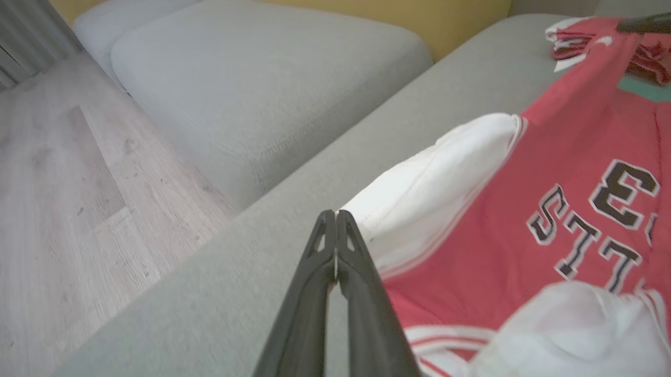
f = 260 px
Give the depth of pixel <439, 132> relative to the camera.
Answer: Approx. 316 mm
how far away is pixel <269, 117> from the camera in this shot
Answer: Approx. 449 mm
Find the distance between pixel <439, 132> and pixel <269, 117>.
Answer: Approx. 286 mm
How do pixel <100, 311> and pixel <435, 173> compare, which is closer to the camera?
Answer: Pixel <435, 173>
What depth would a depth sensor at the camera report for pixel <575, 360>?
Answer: Approx. 148 mm
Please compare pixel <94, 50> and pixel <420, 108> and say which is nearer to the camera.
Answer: Pixel <420, 108>
